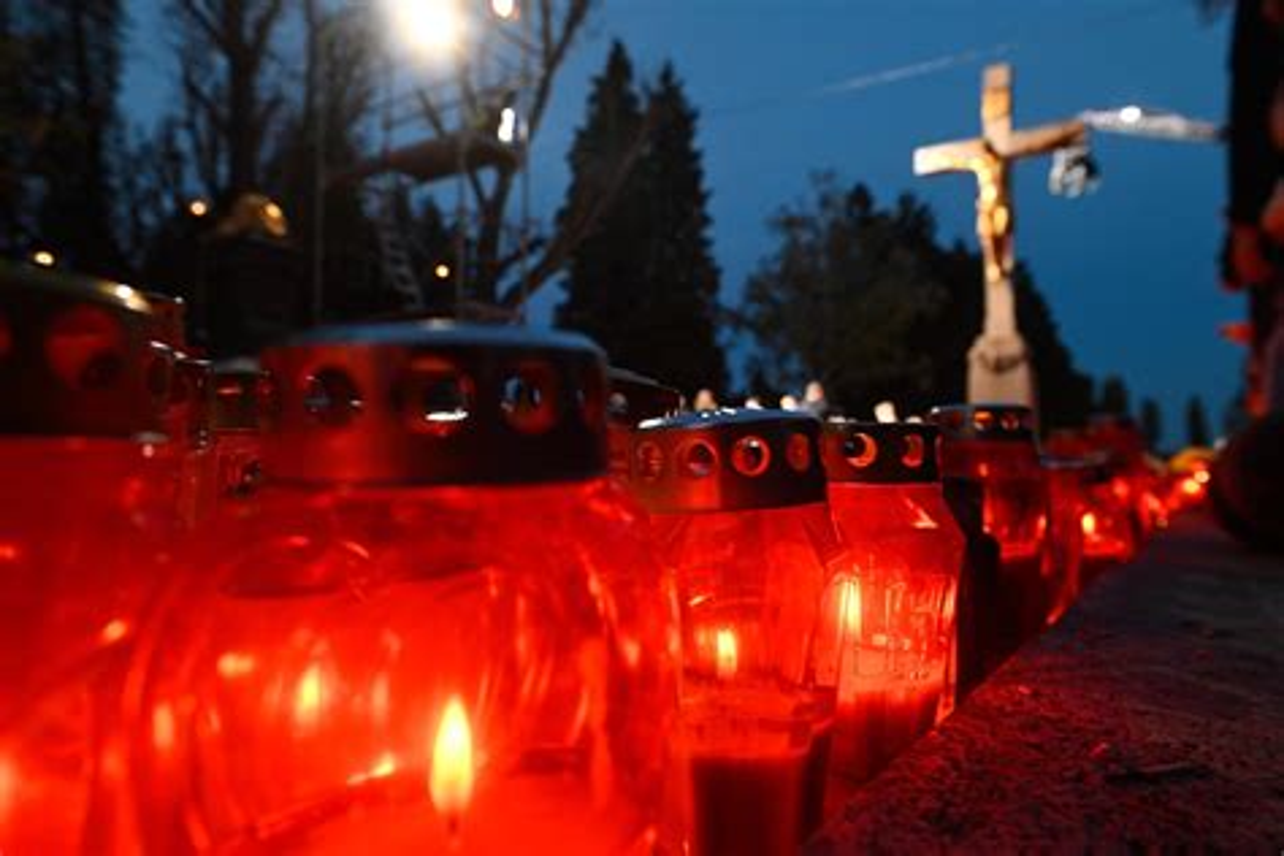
Looking at this picture, how long is the red candle lantern @ <889, 589>?
A) 0.168 metres B) 0.059 metres C) 0.035 metres D) 0.099 metres
A)

